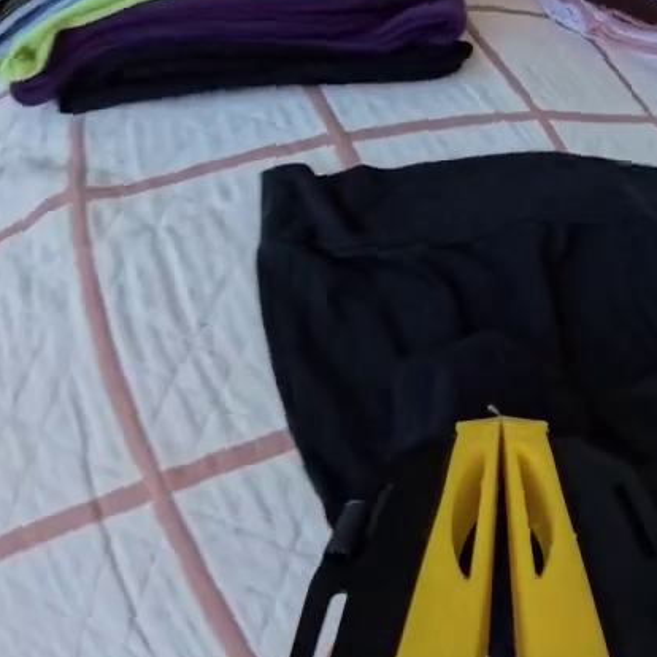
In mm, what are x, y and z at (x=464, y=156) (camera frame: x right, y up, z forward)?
(106, 152, 366)

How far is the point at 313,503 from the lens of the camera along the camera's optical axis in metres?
0.247

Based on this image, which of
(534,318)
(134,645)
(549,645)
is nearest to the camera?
(549,645)

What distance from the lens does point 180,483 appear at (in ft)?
0.821

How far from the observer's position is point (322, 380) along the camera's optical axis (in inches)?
10.52

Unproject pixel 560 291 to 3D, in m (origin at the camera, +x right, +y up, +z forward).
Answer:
(0.171, 0.034, 0.307)

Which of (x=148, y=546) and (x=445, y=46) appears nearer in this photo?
(x=148, y=546)

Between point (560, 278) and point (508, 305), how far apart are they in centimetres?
6.0

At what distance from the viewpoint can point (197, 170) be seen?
1.119ft

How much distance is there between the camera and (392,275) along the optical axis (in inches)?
11.66

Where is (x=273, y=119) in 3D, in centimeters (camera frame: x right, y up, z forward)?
(-5.4, 17.3, 36.9)

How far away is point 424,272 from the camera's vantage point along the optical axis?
0.974 feet

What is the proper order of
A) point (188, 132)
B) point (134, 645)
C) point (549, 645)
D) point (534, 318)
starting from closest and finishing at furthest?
point (549, 645) → point (134, 645) → point (534, 318) → point (188, 132)

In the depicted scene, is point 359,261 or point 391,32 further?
point 391,32

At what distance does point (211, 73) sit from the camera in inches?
14.49

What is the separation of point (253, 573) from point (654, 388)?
0.949 feet

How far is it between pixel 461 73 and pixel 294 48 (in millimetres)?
168

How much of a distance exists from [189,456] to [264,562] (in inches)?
2.92

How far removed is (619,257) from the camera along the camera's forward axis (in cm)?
32.5

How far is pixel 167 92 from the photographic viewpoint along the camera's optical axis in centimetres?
36.7

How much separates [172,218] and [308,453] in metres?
0.193

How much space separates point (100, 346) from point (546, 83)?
0.492 meters

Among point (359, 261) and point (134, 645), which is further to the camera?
point (359, 261)
